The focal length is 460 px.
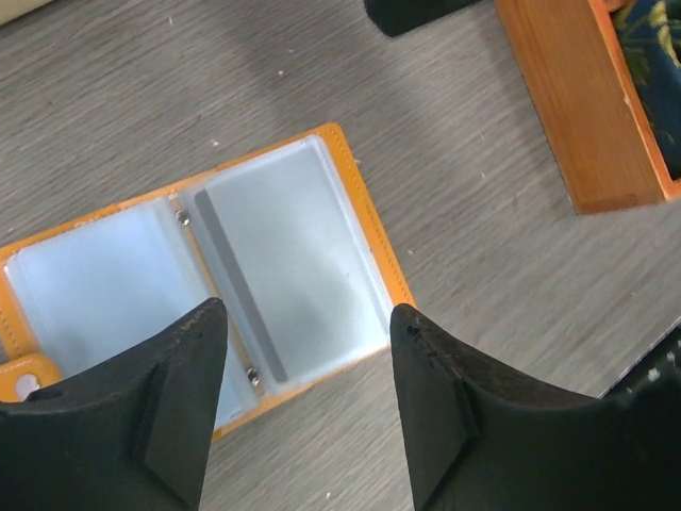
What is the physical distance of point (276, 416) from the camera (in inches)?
7.78

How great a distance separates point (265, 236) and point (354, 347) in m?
0.059

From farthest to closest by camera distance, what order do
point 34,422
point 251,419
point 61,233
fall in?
point 251,419
point 61,233
point 34,422

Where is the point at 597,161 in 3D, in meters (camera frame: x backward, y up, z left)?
(-0.227, 0.045, -0.123)

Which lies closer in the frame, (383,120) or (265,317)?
(265,317)

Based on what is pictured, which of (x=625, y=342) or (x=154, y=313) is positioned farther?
(x=625, y=342)

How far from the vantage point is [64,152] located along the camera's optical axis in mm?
178

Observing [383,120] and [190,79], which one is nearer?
[190,79]

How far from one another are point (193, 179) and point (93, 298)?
6.2cm

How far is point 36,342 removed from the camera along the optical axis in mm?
164

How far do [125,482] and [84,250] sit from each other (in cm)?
12.7

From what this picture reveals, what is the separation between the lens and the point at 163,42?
0.630 ft

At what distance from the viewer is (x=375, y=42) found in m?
0.222

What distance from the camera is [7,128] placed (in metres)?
0.172

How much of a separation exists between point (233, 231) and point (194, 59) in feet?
0.260

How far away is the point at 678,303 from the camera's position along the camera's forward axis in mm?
269

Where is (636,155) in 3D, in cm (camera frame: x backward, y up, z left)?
(-20.8, 4.4, -13.0)

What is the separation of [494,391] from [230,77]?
0.573ft

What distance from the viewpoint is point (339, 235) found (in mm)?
194

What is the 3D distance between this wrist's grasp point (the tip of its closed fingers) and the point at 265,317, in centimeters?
4.1

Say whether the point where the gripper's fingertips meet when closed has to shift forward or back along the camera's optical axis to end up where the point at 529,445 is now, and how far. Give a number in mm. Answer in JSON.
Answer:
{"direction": "back", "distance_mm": 94}

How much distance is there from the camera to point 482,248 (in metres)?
0.233

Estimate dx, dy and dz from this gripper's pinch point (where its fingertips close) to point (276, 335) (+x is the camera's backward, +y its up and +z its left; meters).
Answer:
(-0.036, -0.014, 0.015)

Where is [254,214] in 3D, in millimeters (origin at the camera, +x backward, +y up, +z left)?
(-185, 17, 35)

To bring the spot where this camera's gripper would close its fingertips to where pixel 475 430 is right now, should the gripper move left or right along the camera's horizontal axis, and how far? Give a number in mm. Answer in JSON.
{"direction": "right", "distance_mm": 32}

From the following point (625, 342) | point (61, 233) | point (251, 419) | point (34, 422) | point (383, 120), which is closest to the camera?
point (34, 422)

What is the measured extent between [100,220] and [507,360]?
0.197 m
